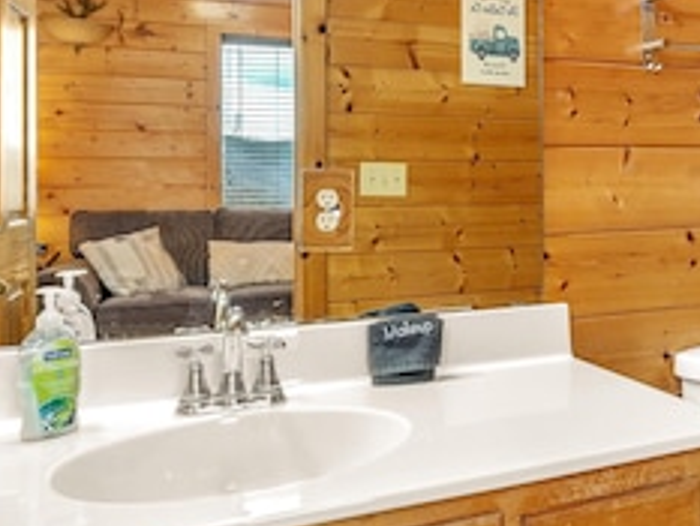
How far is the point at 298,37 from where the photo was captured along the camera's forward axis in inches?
59.2

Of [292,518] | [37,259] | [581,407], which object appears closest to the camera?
[292,518]

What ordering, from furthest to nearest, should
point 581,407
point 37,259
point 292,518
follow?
point 37,259 → point 581,407 → point 292,518

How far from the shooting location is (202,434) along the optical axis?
1302mm

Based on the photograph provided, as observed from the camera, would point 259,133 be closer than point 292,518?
No

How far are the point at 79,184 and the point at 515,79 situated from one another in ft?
2.46

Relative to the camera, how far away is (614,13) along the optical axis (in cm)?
158

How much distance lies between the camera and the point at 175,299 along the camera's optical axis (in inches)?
57.5

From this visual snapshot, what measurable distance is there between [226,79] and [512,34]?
512 mm

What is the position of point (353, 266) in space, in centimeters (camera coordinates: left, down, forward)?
(-2, 0, 153)

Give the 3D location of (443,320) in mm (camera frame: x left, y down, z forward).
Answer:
(-170, 97, 1493)

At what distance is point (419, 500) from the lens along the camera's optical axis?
97 centimetres

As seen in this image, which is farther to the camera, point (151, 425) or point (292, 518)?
point (151, 425)

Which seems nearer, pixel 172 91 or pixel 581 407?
pixel 581 407

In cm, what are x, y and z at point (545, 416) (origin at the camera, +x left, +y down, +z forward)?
(-28, 22, 120)

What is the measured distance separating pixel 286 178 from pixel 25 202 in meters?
0.38

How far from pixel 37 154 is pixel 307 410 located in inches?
23.3

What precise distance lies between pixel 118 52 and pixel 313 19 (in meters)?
0.31

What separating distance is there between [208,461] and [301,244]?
39cm

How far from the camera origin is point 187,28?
1.47m

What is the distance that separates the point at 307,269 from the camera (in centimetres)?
152

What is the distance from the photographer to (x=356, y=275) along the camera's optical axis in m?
1.53

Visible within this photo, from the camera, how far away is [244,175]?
1.51 meters
